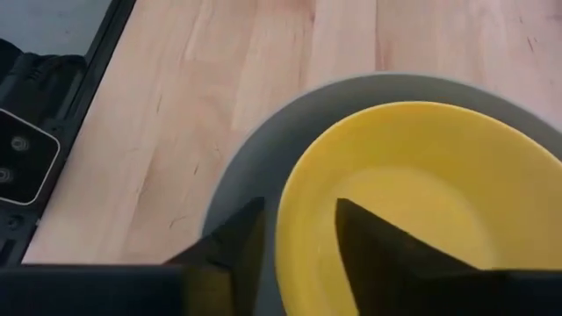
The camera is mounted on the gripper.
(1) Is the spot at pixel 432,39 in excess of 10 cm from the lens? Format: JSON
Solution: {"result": true}
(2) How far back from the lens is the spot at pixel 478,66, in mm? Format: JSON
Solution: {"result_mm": 196}
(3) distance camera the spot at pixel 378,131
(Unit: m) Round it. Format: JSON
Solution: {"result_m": 0.11}
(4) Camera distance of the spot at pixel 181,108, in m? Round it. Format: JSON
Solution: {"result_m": 0.20}
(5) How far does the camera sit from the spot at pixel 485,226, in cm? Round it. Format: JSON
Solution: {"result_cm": 11}
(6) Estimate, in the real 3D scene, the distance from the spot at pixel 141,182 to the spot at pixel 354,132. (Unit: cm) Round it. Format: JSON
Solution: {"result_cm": 13}
